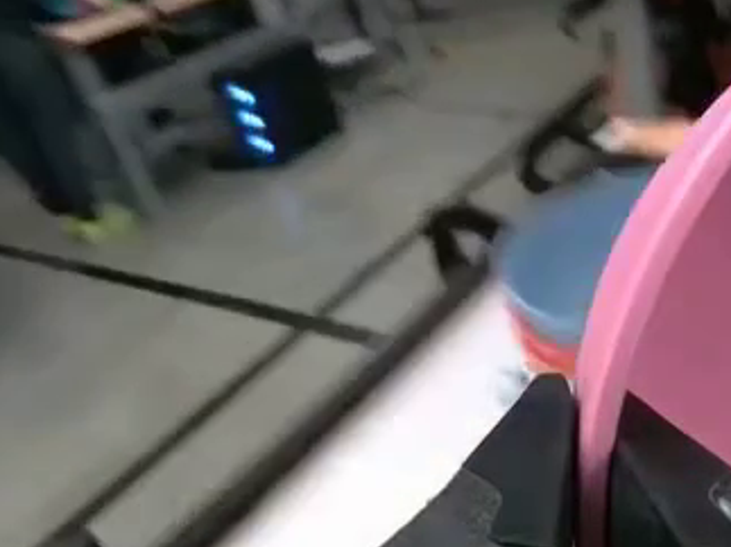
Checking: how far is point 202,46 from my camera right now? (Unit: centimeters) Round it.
326 centimeters
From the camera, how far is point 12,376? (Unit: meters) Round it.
2.42 meters
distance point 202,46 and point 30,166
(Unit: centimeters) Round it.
82 centimeters
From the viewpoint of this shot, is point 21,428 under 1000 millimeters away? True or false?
false
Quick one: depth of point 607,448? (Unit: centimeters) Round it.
8 centimeters
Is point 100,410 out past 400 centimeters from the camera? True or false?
false
